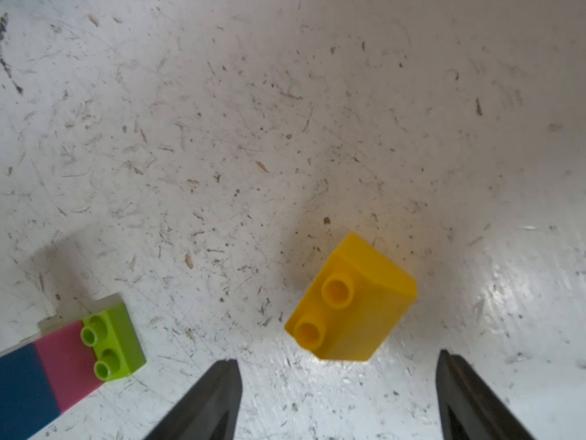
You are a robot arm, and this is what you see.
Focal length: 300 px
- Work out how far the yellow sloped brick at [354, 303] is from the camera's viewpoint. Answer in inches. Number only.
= 3.6
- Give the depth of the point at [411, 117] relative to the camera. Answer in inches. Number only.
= 4.2
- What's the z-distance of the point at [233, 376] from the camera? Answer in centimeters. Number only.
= 10.5
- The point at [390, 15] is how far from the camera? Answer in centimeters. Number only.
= 10.4
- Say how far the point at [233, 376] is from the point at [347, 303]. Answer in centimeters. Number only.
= 4.6
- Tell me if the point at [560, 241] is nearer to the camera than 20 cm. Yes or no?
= yes
